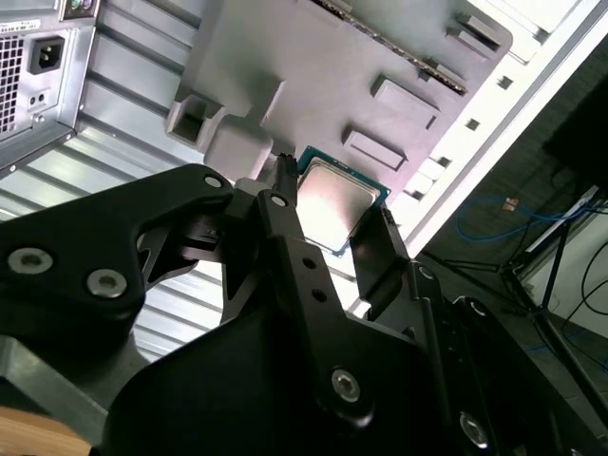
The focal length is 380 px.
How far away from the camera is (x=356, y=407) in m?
0.061

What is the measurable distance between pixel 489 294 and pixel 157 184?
5.346ft

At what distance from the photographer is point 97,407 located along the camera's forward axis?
58 mm

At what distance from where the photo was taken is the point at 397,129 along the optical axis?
324mm

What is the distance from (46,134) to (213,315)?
26.2 centimetres

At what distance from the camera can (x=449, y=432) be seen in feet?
0.214

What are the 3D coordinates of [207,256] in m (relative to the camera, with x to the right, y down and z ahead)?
(-0.028, 0.009, 0.109)

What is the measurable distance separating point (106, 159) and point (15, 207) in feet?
0.414

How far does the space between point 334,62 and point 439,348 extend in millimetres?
266

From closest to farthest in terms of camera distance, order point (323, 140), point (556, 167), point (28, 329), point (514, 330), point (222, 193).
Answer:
point (28, 329) < point (222, 193) < point (323, 140) < point (556, 167) < point (514, 330)

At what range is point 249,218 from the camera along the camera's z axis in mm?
108

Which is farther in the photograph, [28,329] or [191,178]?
[191,178]

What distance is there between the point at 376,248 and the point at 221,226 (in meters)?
0.061

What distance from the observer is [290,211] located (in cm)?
10.9

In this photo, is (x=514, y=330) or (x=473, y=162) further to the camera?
(x=514, y=330)

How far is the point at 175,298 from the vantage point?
17.60 inches

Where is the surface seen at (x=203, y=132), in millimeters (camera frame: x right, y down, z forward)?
(-77, -73, 292)

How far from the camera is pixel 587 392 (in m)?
0.928

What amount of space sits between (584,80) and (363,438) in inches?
54.22

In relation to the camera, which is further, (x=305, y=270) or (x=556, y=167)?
(x=556, y=167)

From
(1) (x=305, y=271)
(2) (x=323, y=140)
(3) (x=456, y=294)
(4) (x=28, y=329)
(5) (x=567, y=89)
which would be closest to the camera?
(4) (x=28, y=329)

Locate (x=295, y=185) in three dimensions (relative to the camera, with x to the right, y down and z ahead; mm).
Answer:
(-2, -14, 127)

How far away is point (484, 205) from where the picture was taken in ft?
4.328
